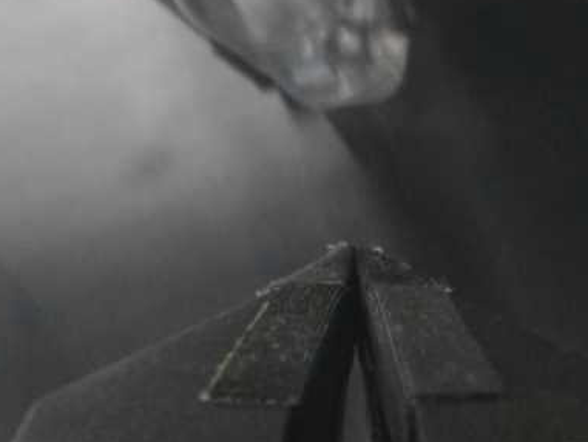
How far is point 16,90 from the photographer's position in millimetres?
523

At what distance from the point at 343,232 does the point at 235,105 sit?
0.271 ft

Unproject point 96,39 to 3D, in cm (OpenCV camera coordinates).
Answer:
(-9.9, -9.1, 51.1)

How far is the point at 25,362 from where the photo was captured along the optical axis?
49.7cm

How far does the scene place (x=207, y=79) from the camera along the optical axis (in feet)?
1.594

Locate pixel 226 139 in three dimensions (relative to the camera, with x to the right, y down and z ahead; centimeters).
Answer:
(-3.2, -3.8, 47.7)

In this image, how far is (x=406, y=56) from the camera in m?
0.452

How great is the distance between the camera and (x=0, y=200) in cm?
51.6

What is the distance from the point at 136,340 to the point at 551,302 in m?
0.194

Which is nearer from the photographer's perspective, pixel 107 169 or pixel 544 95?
pixel 544 95

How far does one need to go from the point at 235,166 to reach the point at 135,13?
0.098 metres

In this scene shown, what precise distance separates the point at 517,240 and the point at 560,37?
0.090 meters

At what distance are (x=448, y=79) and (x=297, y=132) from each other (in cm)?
7.4

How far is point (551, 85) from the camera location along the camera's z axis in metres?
0.427

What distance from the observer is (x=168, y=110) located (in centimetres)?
49.0

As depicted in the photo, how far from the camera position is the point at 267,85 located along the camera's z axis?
1.556ft

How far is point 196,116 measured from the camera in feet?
1.590

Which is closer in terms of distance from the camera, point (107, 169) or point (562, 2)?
point (562, 2)

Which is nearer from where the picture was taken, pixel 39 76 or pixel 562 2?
pixel 562 2

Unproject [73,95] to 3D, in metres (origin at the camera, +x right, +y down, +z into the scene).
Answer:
(-0.110, -0.063, 0.511)

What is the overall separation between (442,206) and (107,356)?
175 millimetres
